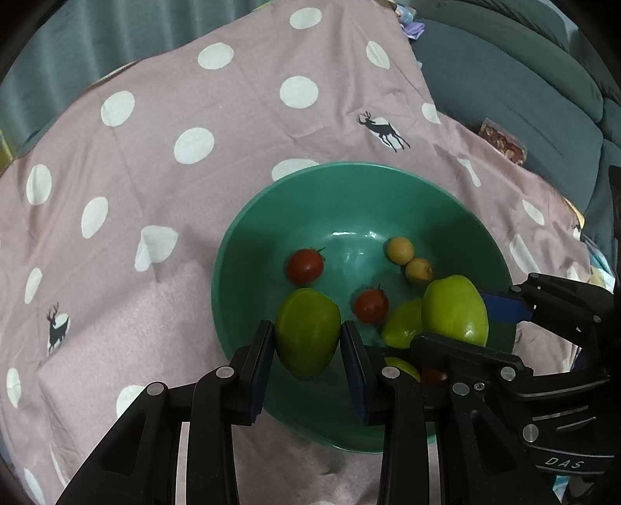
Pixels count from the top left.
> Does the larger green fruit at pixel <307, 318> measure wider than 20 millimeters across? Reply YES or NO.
YES
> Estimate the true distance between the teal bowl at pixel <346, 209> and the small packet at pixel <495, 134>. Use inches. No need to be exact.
18 inches
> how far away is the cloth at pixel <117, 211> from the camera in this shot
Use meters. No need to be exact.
0.27 meters
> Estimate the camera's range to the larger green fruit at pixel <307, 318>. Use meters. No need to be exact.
0.11 meters
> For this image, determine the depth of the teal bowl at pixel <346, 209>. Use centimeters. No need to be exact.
22 centimeters
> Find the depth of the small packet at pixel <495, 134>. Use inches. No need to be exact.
13 inches
